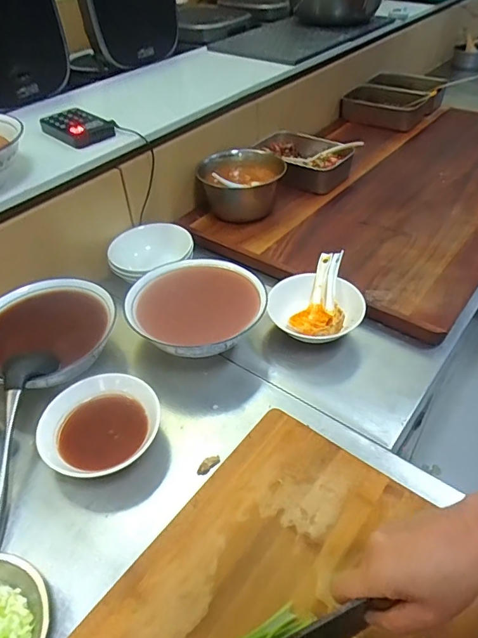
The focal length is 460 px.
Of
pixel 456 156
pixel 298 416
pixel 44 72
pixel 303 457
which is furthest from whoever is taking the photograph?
pixel 456 156

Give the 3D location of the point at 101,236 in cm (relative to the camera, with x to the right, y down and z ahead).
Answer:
(-26.2, -15.7, 87.8)

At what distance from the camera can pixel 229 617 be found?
1.509 feet

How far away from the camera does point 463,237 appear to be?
896 millimetres

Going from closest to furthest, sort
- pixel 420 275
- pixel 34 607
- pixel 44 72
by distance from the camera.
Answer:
1. pixel 34 607
2. pixel 420 275
3. pixel 44 72

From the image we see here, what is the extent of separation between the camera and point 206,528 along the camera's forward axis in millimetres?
523

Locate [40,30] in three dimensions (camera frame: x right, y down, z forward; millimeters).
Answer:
(-398, -579, 927)

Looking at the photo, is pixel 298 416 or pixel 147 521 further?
pixel 298 416

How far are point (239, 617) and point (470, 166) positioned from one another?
1.047m

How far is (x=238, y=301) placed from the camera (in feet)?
2.545

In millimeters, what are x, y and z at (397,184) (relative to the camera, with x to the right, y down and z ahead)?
(358, -305, 1043)

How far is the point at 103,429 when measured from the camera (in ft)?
2.004

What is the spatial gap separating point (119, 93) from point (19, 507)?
924mm

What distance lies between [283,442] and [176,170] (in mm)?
718

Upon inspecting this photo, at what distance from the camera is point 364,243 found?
92.5cm

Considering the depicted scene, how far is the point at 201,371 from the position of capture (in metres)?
0.734

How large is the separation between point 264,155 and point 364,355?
0.496m

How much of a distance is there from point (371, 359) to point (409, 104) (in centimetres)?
78.6

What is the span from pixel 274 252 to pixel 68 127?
43.7 cm

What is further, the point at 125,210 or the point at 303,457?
the point at 125,210

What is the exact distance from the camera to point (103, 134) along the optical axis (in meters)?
0.845

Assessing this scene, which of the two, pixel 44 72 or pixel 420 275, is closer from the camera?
pixel 420 275

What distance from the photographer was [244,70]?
1092 millimetres
